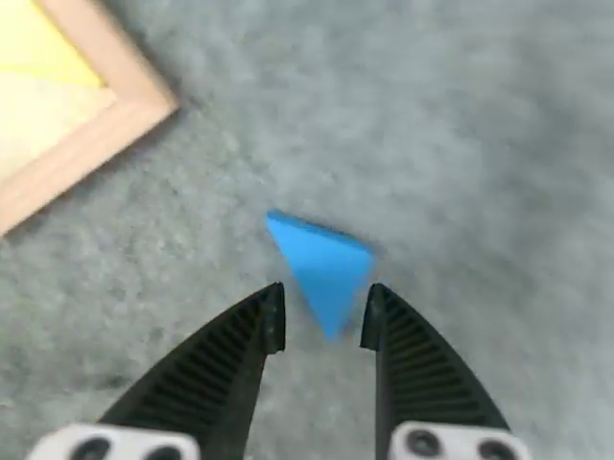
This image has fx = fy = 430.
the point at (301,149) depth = 0.129 m
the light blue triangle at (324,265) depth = 0.138 m
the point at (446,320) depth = 0.163 m
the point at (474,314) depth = 0.164 m
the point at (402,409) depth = 0.084 m
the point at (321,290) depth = 0.142 m
